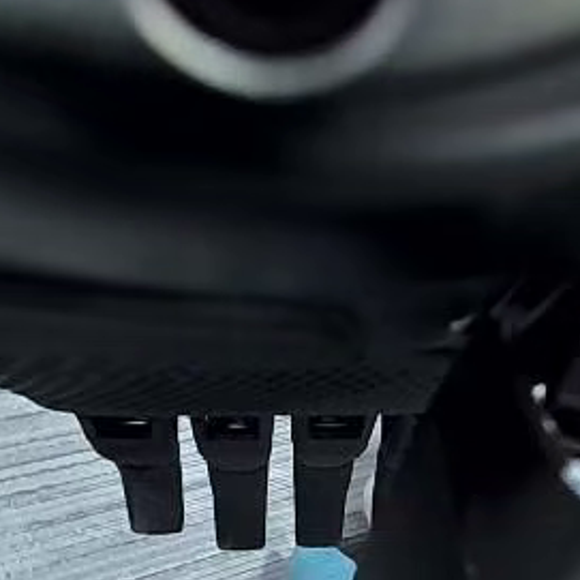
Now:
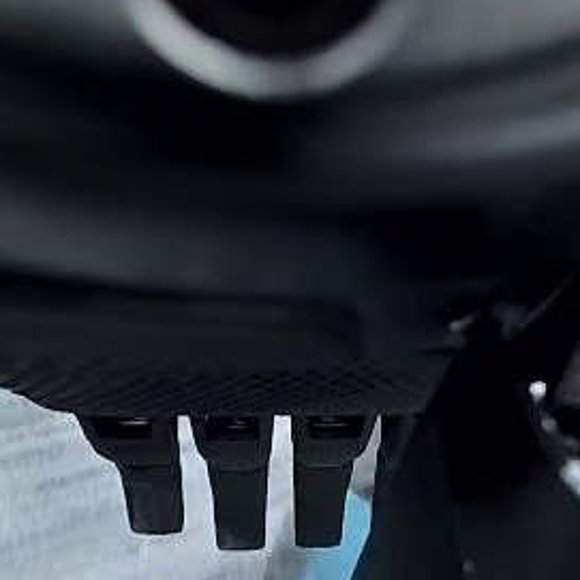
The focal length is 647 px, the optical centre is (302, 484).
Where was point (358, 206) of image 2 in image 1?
on the gripper
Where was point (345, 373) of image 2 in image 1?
on the gripper
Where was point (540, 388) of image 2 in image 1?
on the gripper
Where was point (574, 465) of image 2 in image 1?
on the gripper
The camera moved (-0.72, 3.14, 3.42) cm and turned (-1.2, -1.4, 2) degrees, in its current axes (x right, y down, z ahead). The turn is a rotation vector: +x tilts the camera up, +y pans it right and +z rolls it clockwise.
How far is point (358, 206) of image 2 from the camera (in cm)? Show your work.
Match in image 1: it moves with the camera, so can't triangulate
Depth by eye ≈ 5.3 cm
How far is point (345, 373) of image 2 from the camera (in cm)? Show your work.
Match in image 1: it moves with the camera, so can't triangulate
Depth by eye ≈ 7.8 cm
